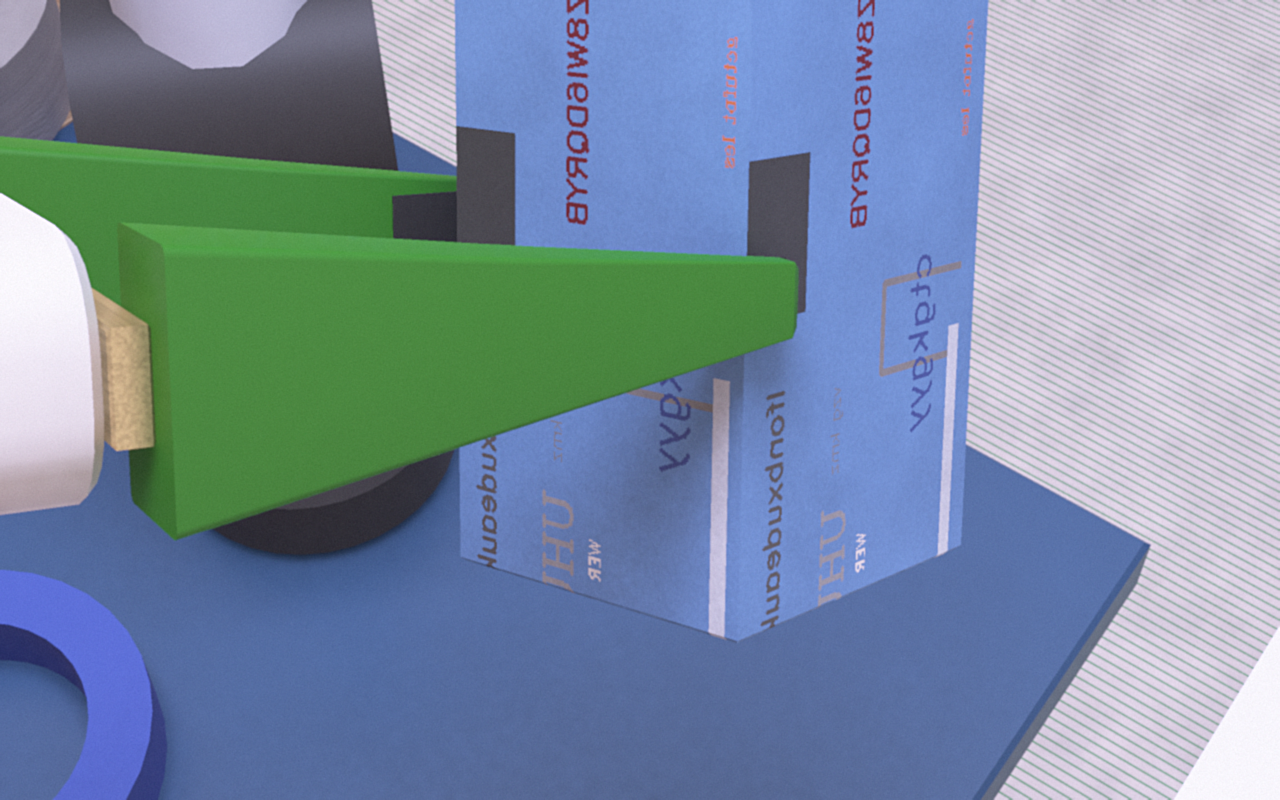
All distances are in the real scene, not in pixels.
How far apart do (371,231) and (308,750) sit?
0.944 feet

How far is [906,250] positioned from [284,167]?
11.6 cm

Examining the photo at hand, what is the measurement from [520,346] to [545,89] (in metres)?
0.07

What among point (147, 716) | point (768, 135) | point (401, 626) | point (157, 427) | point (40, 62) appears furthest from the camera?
point (40, 62)

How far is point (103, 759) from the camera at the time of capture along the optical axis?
0.62 metres

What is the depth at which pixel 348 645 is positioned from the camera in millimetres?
668

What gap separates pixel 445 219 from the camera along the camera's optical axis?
1.333 ft

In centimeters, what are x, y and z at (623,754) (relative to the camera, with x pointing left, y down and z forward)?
(0.5, 10.9, 64.5)

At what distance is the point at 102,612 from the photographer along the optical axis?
2.125ft

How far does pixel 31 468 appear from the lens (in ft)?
0.91

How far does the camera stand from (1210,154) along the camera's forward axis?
6.705 feet

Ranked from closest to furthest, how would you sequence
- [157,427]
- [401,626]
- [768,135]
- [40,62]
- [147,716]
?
[157,427]
[768,135]
[147,716]
[401,626]
[40,62]

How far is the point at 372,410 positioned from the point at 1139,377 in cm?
166.6

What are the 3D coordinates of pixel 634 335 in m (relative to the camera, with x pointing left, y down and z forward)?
(0.001, -0.010, 0.318)

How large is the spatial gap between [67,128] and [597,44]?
49.9cm

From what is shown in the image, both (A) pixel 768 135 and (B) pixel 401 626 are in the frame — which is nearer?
(A) pixel 768 135

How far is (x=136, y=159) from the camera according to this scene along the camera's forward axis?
37.5cm

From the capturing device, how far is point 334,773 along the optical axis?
0.64 meters

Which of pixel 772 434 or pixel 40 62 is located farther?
pixel 40 62

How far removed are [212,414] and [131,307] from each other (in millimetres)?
21

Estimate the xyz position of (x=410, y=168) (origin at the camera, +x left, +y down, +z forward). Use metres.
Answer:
(0.086, -0.087, 0.788)

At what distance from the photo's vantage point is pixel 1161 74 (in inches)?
82.99
